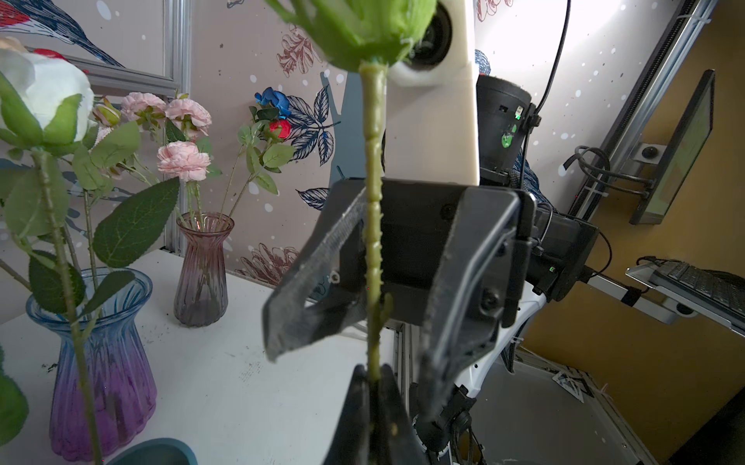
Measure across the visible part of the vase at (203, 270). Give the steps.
Physical size: about 22.7 cm
Opposite edges: (201, 326), (206, 212)
Size in the image = sqrt((206 - 201)^2 + (326 - 212)^2) = 114 px
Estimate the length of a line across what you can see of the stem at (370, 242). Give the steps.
Physical size: about 8.6 cm
Opposite edges: (368, 374), (373, 62)
Size in the image = sqrt((373 - 368)^2 + (374 - 62)^2) = 312 px
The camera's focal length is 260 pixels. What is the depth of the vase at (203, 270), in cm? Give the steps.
Distance from the camera = focal length * physical size / size in the image = 260 * 22.7 / 114 = 51.8 cm
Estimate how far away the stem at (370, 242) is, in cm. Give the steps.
Distance from the camera = focal length * physical size / size in the image = 260 * 8.6 / 312 = 7.2 cm
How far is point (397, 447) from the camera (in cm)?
6.0
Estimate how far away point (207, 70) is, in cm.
63.2
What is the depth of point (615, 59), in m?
0.52
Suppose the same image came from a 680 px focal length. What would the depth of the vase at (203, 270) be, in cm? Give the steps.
Distance from the camera = focal length * physical size / size in the image = 680 * 22.7 / 114 = 135.4 cm
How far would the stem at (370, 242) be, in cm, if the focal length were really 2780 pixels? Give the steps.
Distance from the camera = focal length * physical size / size in the image = 2780 * 8.6 / 312 = 76.6 cm
